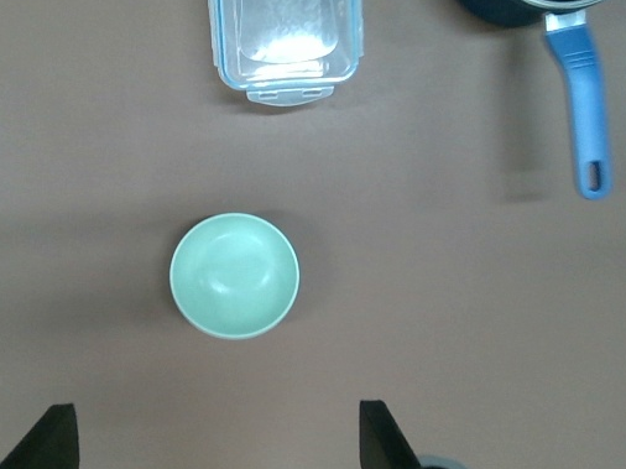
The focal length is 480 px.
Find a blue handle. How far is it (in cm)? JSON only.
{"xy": [570, 42], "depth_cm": 43.3}
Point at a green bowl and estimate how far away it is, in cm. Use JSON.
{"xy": [235, 270], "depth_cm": 53.7}
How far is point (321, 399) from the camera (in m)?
0.57
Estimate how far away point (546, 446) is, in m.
0.59
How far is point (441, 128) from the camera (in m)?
0.52
